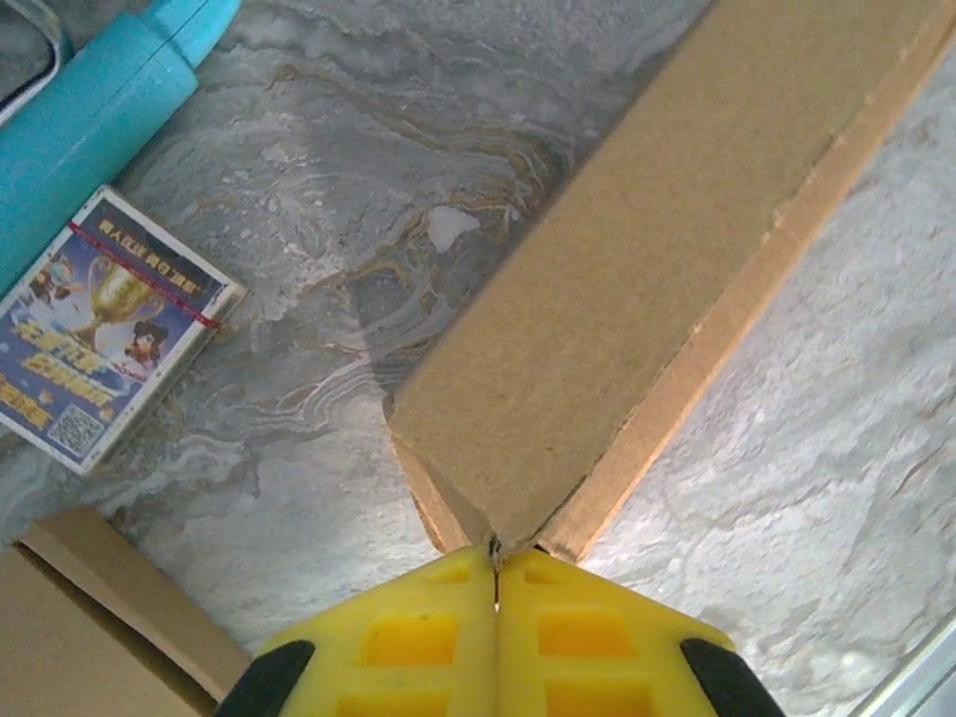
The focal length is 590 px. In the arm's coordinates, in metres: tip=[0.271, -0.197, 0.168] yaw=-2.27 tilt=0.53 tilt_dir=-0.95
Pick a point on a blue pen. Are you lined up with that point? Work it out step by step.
Blue pen: at (87, 123)
Going straight down, the gripper lands at: (440, 467)
Gap right in the image ≈ -0.125 m
Gap up in the image ≈ 0.124 m
Image right, in the arm's axes = (cos(yaw), sin(yaw)) = (cos(-2.27), sin(-2.27)) = (-0.644, -0.765)
Image up, in the arm's axes = (-sin(yaw), cos(yaw)) = (0.765, -0.644)
Move = gap right × image right + gap up × image up = -0.125 × (-0.644, -0.765) + 0.124 × (0.765, -0.644) = (0.175, 0.016) m
Target = tip + move = (0.271, -0.197) + (0.175, 0.016) = (0.446, -0.181) m
Length of the move = √(0.175² + 0.016²) = 0.176 m
Lined up (within 0.02 m)? 0.176 ≥ 0.02, so no
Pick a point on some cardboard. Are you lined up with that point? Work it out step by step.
Cardboard: at (529, 421)
Going straight down, the gripper lands at: (440, 467)
Gap right in the image ≈ 0.007 m
Gap up in the image ≈ 0.024 m
Image right, in the arm's axes = (cos(yaw), sin(yaw)) = (cos(-2.27), sin(-2.27)) = (-0.644, -0.765)
Image up, in the arm's axes = (-sin(yaw), cos(yaw)) = (0.765, -0.644)
Move = gap right × image right + gap up × image up = 0.007 × (-0.644, -0.765) + 0.024 × (0.765, -0.644) = (0.014, -0.021) m
Target = tip + move = (0.271, -0.197) + (0.014, -0.021) = (0.285, -0.218) m
Length of the move = √(0.014² + (-0.021)²) = 0.025 m
Lined up (within 0.02 m)? 0.025 ≥ 0.02, so no
